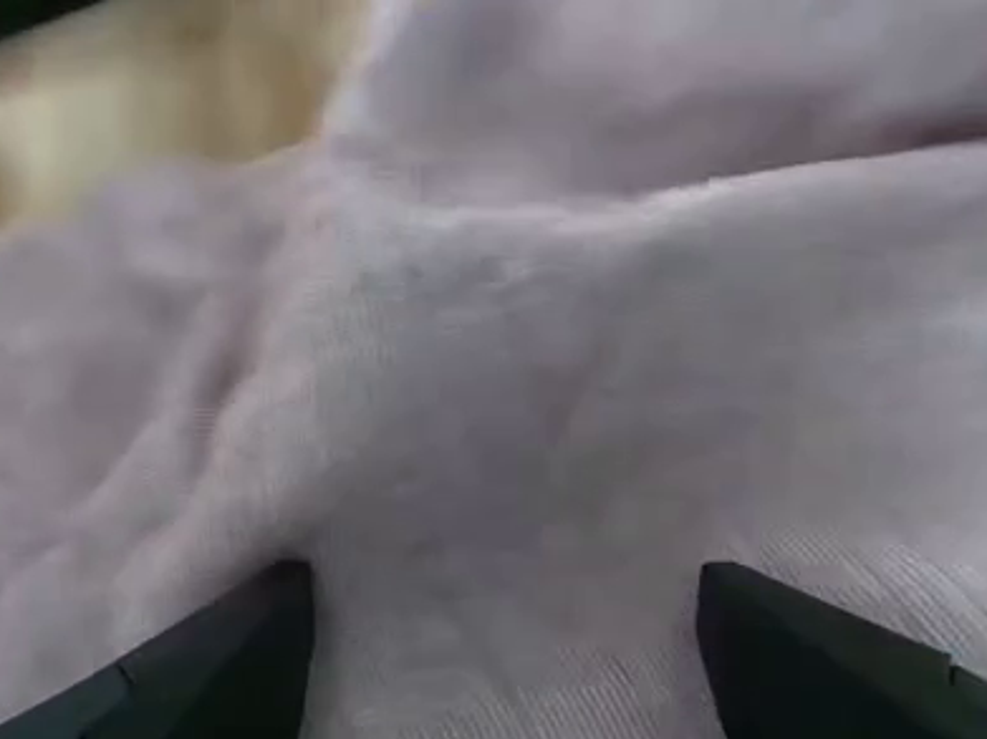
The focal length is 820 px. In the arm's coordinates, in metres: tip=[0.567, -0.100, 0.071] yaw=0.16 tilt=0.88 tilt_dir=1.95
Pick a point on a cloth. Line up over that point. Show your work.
Cloth: at (488, 581)
Going straight down, the gripper lands at: (526, 618)
Error right in the image ≈ -0.005 m
Error up in the image ≈ 0.006 m
Image right, in the arm's axes = (cos(yaw), sin(yaw)) = (cos(0.16), sin(0.16)) = (0.987, 0.159)
Image up, in the arm's axes = (-sin(yaw), cos(yaw)) = (-0.159, 0.987)
Move = error right · image right + error up · image up = -0.005 · (0.987, 0.159) + 0.006 · (-0.159, 0.987) = (-0.006, 0.005) m
Goal = tip + move = (0.567, -0.100) + (-0.006, 0.005) = (0.561, -0.095) m
Length of the move = √((-0.006)² + 0.005²) = 0.008 m
Lined up before moving (within 0.02 m)? 0.008 < 0.02, so yes
